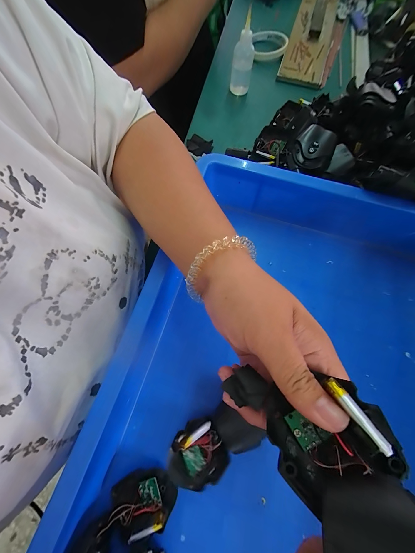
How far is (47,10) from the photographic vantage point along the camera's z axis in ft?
0.482

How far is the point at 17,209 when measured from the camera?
13.6 cm

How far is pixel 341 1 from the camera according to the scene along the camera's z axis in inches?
23.19

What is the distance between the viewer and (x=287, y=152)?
31.4 cm

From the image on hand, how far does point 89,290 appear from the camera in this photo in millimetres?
185

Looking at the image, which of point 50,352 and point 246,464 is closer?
point 50,352

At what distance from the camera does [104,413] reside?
0.256 metres

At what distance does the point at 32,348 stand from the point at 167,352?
0.475ft

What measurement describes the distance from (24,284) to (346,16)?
39.41 inches

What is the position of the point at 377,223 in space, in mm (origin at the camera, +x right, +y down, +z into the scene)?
(222, -70, 289)

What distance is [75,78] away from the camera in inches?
6.46

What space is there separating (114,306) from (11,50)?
182 mm

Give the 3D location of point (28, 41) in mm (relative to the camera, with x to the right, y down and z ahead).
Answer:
(-111, -145, 137)

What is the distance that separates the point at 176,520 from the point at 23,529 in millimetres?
998

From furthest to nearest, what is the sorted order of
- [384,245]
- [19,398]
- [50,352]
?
[384,245] → [50,352] → [19,398]

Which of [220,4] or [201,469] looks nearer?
[201,469]

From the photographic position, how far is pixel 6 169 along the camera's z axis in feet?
0.450

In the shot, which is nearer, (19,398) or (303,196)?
(19,398)

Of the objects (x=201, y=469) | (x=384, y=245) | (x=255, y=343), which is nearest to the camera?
(x=255, y=343)

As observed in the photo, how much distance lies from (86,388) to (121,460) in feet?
0.323

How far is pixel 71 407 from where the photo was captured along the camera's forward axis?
182 millimetres

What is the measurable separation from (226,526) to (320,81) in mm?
735

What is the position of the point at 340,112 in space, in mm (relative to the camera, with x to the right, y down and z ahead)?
(199, -244, 330)
